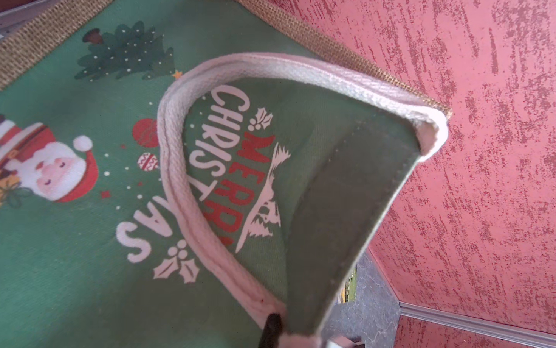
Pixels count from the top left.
From the camera, how far is the green printed panel at pixel [46, 270], in meters?
=> about 0.122 metres
depth from camera for the point at [485, 255]
Report lengths in meters.
=> about 0.604 metres
Can you tell how far the point at [367, 97] is from the camera, in meters?
=> about 0.127 metres
The point at [243, 217] from the green printed panel at pixel [46, 270], distance, in meters?
=> about 0.092 metres
From where this photo was taken, how far away is the point at [205, 210], in meters?
=> about 0.143 metres
Which has the larger distance to the camera, the point at [438, 320] or the point at [36, 301]?
=> the point at [438, 320]
What's the depth of the point at [3, 294] in this frame, in meters?
=> about 0.116 metres
